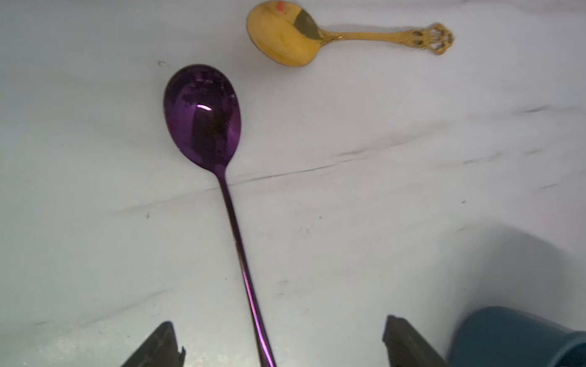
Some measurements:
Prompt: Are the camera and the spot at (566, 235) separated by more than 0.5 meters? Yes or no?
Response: No.

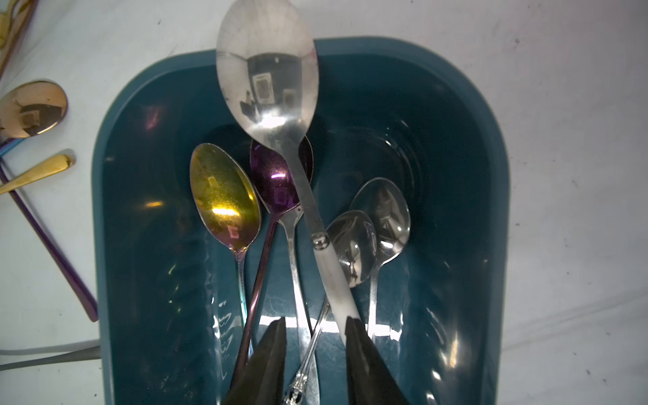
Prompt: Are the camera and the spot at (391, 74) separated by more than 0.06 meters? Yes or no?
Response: Yes.

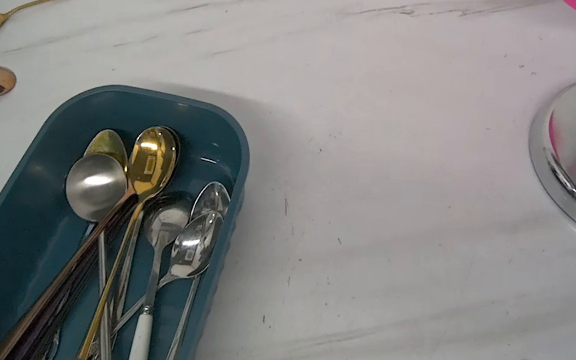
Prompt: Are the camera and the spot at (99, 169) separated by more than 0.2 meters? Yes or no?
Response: Yes.

